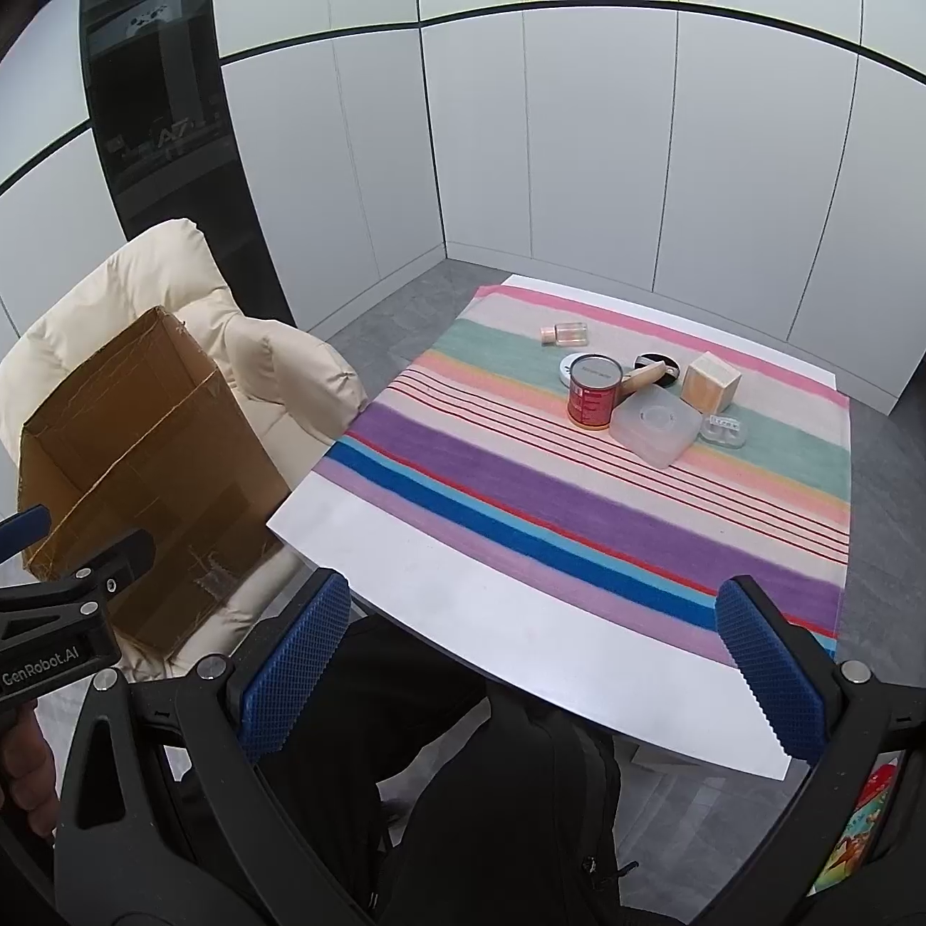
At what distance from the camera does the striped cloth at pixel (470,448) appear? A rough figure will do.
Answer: 45 cm.
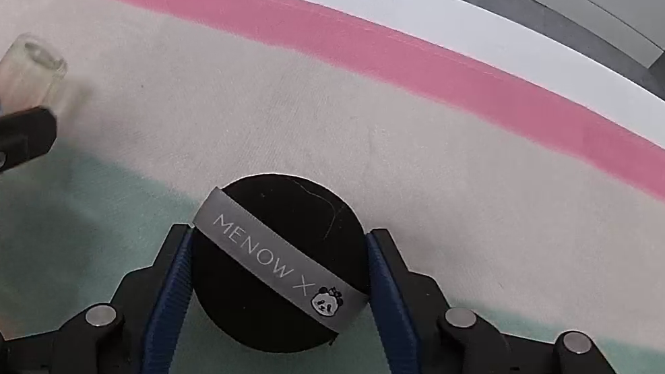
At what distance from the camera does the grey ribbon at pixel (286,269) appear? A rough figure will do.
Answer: 11 cm.
